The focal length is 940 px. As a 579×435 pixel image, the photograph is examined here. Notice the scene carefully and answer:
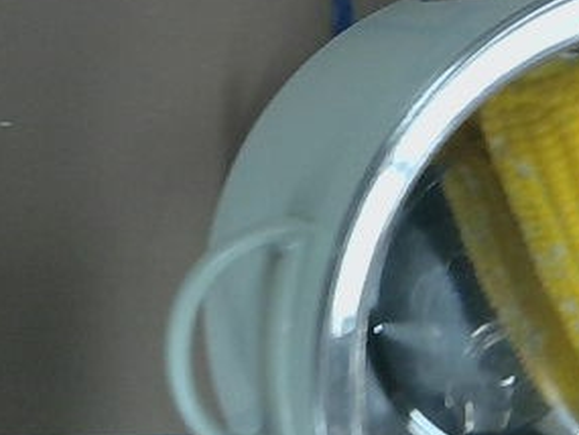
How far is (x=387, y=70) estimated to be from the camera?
0.310m

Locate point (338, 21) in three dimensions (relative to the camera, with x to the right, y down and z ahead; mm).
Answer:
(21, -84, 402)

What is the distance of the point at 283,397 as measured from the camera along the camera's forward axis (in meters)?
0.288

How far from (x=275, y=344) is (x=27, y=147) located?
0.144 metres

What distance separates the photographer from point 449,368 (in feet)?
1.257

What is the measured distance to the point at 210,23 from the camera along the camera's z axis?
1.267 ft

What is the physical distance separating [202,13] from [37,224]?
0.363ft

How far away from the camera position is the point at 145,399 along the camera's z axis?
39.7 centimetres

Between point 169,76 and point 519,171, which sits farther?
point 169,76

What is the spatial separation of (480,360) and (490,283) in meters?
0.032

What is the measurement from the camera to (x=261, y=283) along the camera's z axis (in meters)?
0.307

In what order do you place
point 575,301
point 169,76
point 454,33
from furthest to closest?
point 169,76
point 575,301
point 454,33

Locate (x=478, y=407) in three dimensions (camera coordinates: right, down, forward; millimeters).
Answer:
(73, 74, 388)

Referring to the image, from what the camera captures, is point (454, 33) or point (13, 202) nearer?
point (454, 33)

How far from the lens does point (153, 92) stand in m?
0.383

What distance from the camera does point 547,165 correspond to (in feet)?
1.119

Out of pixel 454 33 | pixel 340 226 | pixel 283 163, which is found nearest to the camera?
pixel 340 226

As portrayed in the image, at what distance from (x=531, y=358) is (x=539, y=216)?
0.222 feet

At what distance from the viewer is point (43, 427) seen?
15.17 inches

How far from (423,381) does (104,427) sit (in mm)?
132

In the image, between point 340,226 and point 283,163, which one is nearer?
point 340,226

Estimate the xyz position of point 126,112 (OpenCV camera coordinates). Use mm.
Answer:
(-67, -43, 380)
